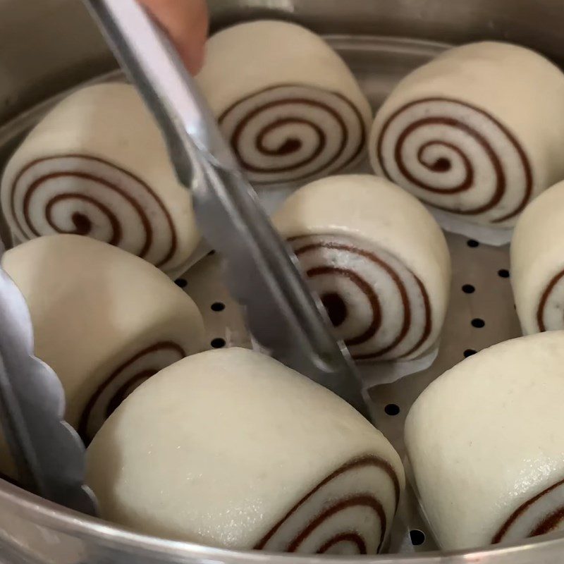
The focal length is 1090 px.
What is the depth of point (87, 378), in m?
0.29
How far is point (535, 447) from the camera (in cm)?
26.4
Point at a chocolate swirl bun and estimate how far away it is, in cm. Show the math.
Position in the image: (244, 461)
Edges: (98, 436), (402, 486)
Apparent size = √((402 − 98)² + (486 − 436)²) = 308 px
Actual size ≈ 7.5 cm
Distance from the camera = focal length × actual size / apparent size = 1090 × 7.5 / 308 = 26.5 cm
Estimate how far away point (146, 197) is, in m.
0.34
